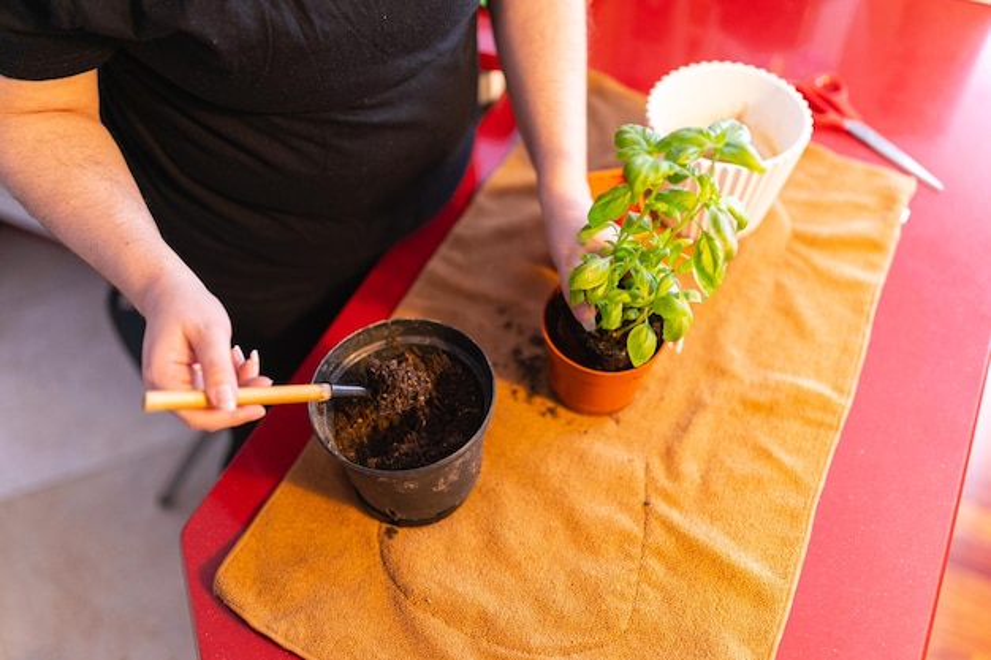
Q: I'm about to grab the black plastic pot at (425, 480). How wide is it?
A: 14.1 centimetres
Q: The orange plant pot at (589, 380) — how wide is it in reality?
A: 9.3 centimetres
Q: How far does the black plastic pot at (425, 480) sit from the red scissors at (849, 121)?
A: 66.2 centimetres
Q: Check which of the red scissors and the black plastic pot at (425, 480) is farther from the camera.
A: the red scissors
